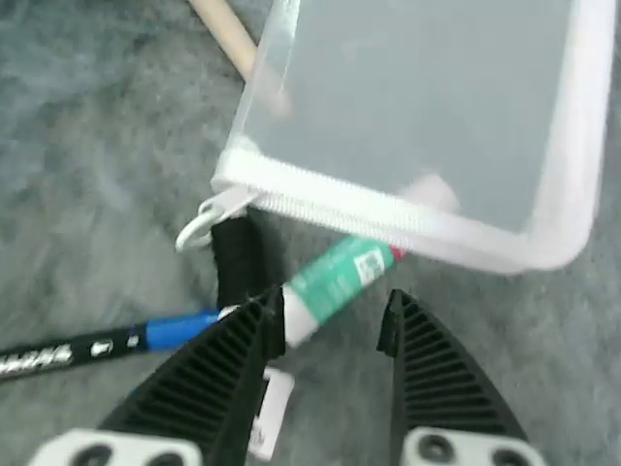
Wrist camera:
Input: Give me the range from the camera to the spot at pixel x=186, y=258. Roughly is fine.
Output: 17 centimetres
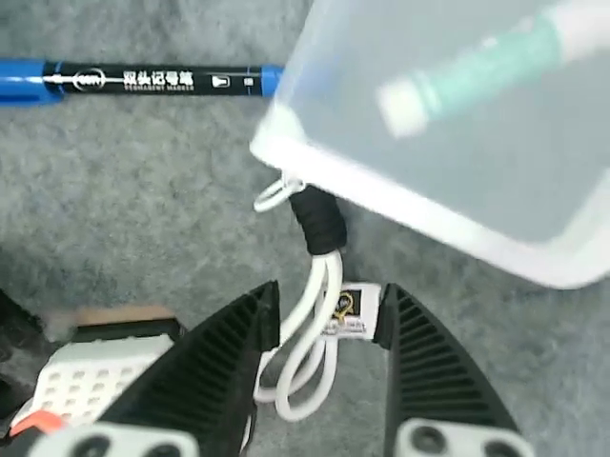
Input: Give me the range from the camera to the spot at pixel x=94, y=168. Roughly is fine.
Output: 18 centimetres
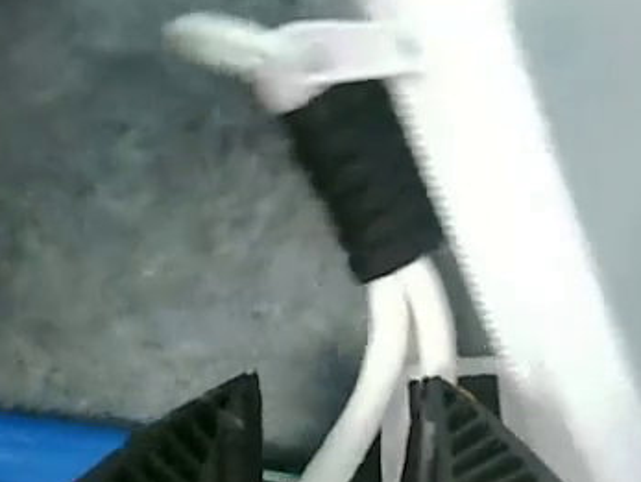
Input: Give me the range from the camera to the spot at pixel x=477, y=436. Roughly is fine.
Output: 11 centimetres
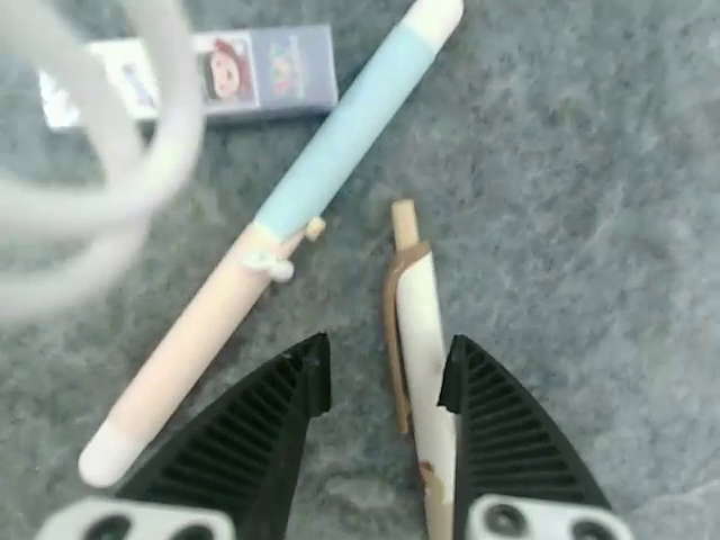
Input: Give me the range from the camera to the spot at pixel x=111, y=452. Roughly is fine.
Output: 12 centimetres
